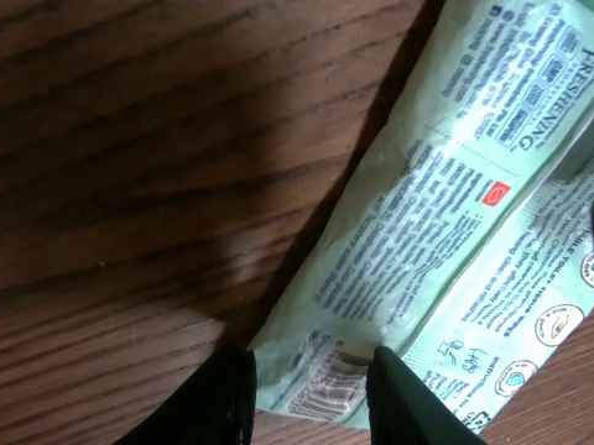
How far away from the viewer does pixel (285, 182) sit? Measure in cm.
9.5 cm.
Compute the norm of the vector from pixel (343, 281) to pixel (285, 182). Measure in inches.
1.1 in.
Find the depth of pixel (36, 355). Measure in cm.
9.8 cm.
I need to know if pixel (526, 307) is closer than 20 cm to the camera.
Yes.
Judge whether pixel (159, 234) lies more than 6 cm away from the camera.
Yes.
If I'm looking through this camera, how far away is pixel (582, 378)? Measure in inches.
6.1 in.
